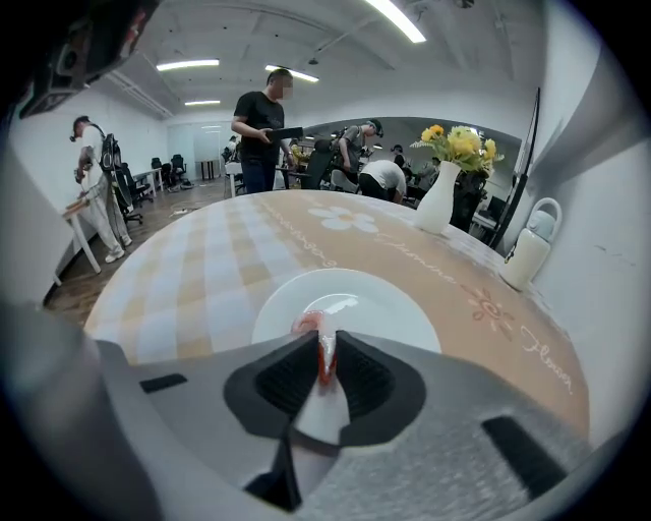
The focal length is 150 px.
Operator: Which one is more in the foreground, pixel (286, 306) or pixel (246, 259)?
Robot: pixel (286, 306)
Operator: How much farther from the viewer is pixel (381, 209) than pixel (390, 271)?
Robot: Roughly 327 mm.
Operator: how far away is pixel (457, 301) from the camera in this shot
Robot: The depth is 174 mm.
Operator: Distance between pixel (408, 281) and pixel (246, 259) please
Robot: It comes to 220 mm.
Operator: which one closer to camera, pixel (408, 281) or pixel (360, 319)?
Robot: Pixel (360, 319) sits closer.
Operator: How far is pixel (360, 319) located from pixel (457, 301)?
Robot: roughly 152 mm
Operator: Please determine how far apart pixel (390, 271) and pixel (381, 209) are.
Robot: Best guess: 399 mm.
